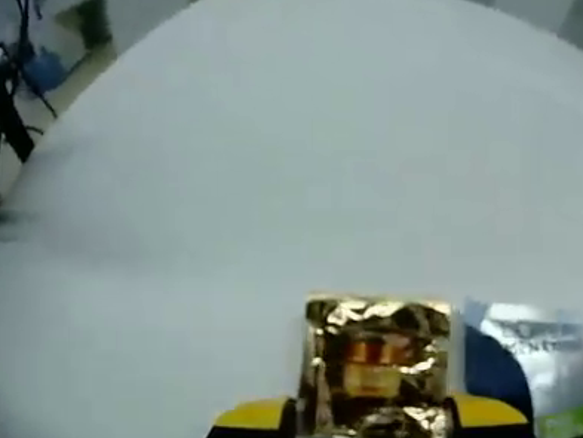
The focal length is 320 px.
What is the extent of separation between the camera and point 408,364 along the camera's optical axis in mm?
111

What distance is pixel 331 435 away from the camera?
10.4cm

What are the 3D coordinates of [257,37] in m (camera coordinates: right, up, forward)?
(-0.054, 0.228, 0.350)

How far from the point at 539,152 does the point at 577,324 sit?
0.551 feet

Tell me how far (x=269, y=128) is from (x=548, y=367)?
0.780ft

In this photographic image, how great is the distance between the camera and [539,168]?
202mm

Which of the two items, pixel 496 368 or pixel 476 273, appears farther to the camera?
pixel 476 273

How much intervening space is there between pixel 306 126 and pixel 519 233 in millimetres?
167

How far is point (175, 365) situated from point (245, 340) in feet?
0.124

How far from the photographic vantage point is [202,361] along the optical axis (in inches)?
5.21

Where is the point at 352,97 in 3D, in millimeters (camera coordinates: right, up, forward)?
(47, 105, 253)

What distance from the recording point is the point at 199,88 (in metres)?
0.276

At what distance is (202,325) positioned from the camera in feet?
0.468

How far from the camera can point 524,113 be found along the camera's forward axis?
0.839ft

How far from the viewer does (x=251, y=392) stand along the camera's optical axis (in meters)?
0.123

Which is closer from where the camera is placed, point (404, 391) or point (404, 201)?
point (404, 391)

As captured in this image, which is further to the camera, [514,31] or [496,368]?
[514,31]

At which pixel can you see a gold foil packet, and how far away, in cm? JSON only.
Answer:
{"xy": [379, 368], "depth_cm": 11.4}
